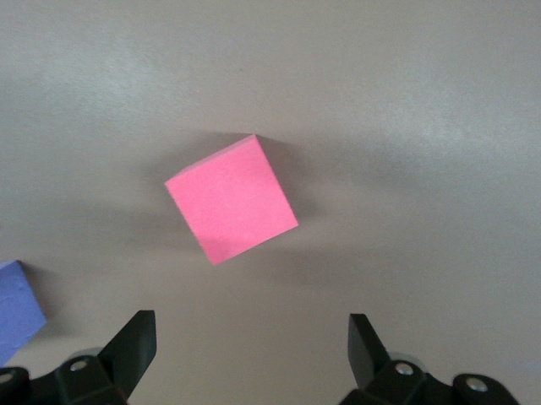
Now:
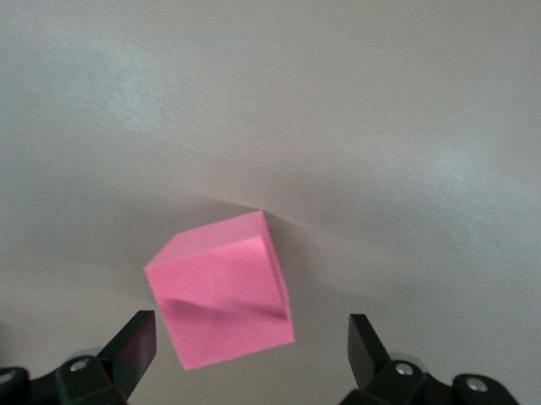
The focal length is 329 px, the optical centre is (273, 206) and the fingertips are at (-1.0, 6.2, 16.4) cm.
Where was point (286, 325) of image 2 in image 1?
[290, 210]
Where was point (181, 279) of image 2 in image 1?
[197, 187]
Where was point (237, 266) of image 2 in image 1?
[240, 168]
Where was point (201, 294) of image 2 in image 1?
[215, 196]
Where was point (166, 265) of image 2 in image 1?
[183, 177]
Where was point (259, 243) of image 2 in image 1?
[255, 145]
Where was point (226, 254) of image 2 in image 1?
[231, 160]
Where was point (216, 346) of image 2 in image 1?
[235, 239]
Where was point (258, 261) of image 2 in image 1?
[257, 161]
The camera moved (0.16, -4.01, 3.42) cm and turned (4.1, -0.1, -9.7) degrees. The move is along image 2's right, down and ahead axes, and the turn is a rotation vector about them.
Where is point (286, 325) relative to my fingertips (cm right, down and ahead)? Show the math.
In image 1: (290, 210)
Lens distortion: small
With the camera's turn undone = (290, 210) rotated by (-4.1, 0.1, 9.7) degrees = (288, 236)
Parallax in y = 236 - 325 = -89 px
Pixels from centre = 236 - 206 = 30 px
Depth = (focal length × move down - pixels from centre × move ahead) / parallax = (329 × (-4.01) - 30 × 3.42) / (-89) = (-1319.29 - 102.6) / (-89) = -1421.89 / (-89) = 16.0 cm
Right of the camera = (x - centre x) × depth / focal length = (286 - 273) × 16.0 / 329 = 0.6 cm
Down from the camera = (y - centre y) × depth / focal length = (325 - 206) × 16.0 / 329 = 5.8 cm
From the fingertips = (right, down, depth) - fingertips = (0.6, 5.8, 16.0) - (-1.0, 6.2, 16.4) = (1.6, -0.4, -0.4) cm
Between the fingers? yes
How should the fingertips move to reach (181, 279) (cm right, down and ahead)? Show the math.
In image 1: (197, 187)
Lens distortion: small
With the camera's turn undone = (197, 187) rotated by (-4.1, 0.1, 9.7) degrees = (200, 198)
Parallax in y = 198 - 279 = -81 px
Pixels from centre = 198 - 206 = -8 px
Depth = (focal length × move down - pixels from centre × move ahead) / parallax = (329 × (-4.01) - (-8) × 3.42) / (-81) = (-1319.29 - (-27.36)) / (-81) = -1291.93 / (-81) = 15.9 cm
Right of the camera = (x - centre x) × depth / focal length = (181 - 273) × 15.9 / 329 = -4.4 cm
Down from the camera = (y - centre y) × depth / focal length = (279 - 206) × 15.9 / 329 = 3.5 cm
From the fingertips = (right, down, depth) - fingertips = (-4.4, 3.5, 15.9) - (-1.0, 6.2, 16.4) = (-3.4, -2.7, -0.5) cm
Between the fingers? no
